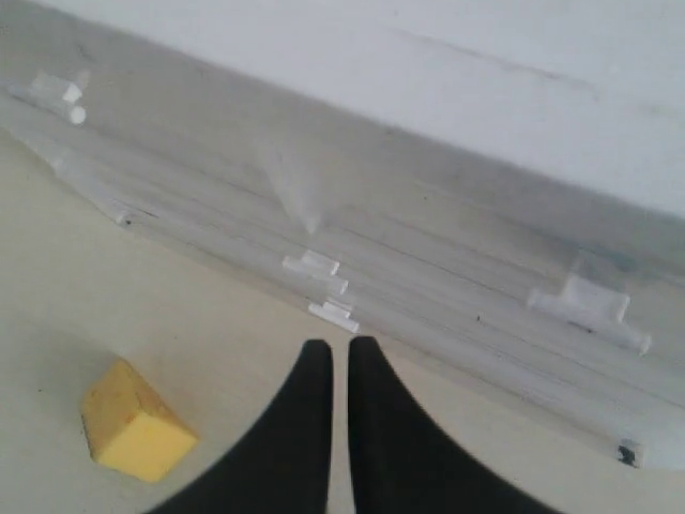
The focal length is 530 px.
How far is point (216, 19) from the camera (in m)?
0.105
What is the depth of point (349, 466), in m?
0.098
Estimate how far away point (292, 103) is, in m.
0.100
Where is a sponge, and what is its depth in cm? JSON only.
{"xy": [135, 419], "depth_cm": 26.7}
